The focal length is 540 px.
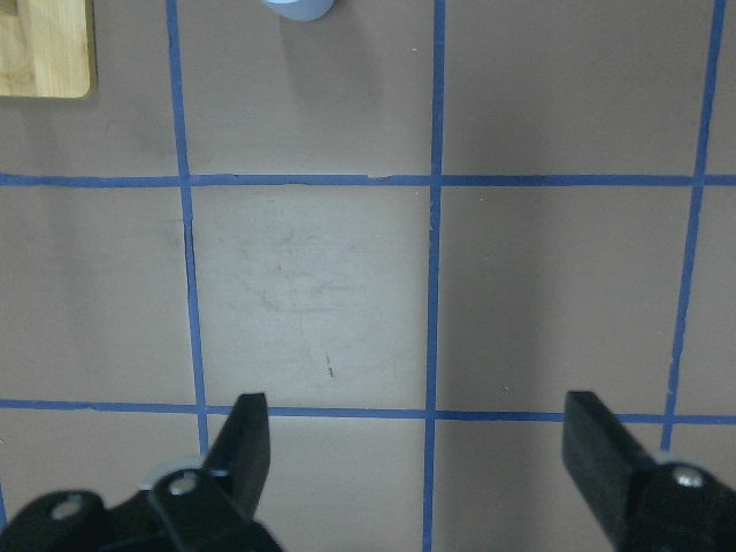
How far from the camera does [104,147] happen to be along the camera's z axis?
50.6 cm

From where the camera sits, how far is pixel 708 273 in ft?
1.66

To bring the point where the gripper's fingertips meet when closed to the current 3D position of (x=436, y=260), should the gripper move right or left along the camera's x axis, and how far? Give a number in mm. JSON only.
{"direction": "right", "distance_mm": 45}

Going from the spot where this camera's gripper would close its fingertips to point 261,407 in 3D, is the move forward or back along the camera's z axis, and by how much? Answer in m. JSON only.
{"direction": "back", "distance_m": 0.021}

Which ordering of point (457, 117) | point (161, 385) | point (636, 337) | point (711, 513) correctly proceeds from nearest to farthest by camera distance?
point (711, 513) < point (457, 117) < point (636, 337) < point (161, 385)

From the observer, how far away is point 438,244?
511mm

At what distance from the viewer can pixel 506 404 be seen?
0.54 metres

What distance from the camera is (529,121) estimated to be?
19.00 inches

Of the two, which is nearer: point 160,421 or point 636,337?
point 636,337

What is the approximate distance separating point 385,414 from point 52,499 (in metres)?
0.47

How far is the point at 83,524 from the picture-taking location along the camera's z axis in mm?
91

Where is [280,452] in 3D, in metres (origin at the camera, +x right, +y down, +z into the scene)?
(-0.103, 0.188, 0.567)

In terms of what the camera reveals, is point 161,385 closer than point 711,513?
No

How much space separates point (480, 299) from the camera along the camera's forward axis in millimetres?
521

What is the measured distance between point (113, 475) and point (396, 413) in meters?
0.32

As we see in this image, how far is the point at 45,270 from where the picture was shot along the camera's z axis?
53.5 cm

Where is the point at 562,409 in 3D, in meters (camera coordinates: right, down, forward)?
(0.187, 0.137, 0.542)

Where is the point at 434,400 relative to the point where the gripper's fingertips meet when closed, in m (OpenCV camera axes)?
(0.046, 0.090, 0.387)

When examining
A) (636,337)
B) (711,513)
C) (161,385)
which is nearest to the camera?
(711,513)

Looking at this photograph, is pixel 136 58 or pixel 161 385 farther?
pixel 161 385

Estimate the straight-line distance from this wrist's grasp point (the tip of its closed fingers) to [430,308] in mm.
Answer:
368

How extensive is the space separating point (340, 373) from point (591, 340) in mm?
249

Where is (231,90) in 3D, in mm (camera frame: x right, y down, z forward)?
(-132, -167, 489)

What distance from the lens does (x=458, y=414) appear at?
54.9 centimetres

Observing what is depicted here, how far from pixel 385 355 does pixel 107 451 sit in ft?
1.05

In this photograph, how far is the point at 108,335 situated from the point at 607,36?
550mm

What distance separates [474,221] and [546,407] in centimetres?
20.4
